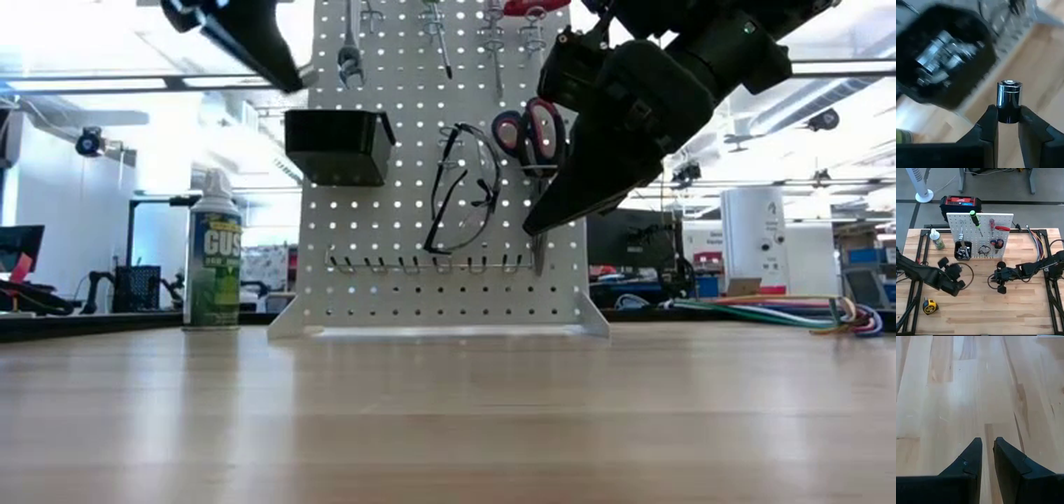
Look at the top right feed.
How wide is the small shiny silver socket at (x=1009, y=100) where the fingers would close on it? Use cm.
1.3 cm
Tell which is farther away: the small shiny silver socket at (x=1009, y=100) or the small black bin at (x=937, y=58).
the small black bin
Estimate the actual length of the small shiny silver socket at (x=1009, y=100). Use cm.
2.6 cm
